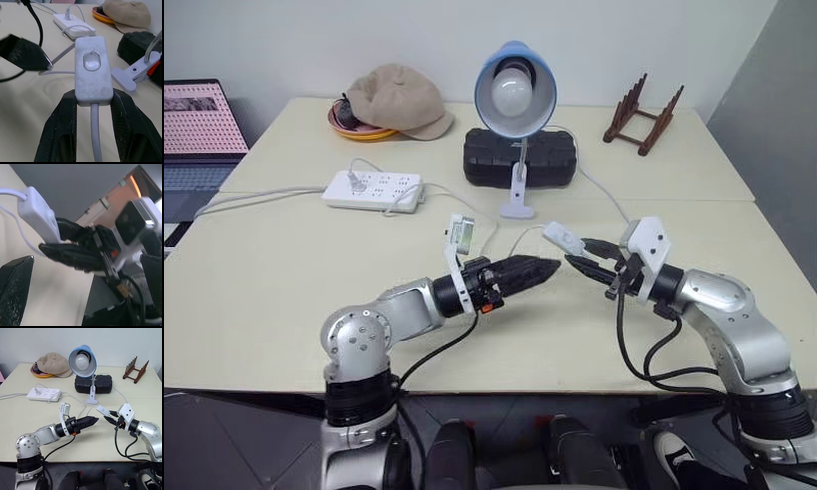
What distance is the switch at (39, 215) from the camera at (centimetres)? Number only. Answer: 10.8
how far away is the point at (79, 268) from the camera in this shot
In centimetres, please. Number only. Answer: 17.2
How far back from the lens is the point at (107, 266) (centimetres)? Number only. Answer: 17.5
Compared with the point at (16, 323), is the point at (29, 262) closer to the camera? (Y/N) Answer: N
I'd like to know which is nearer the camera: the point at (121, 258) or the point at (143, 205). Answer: point at (143, 205)
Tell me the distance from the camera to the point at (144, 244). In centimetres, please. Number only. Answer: 17.2
